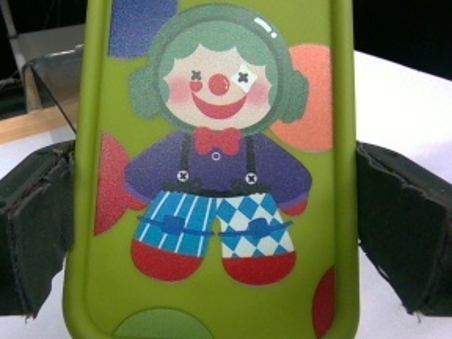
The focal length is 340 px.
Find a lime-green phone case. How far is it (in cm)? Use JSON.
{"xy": [212, 255], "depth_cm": 8.1}
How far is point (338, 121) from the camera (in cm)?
8.4
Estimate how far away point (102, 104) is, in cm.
8.6
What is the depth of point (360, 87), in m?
0.47
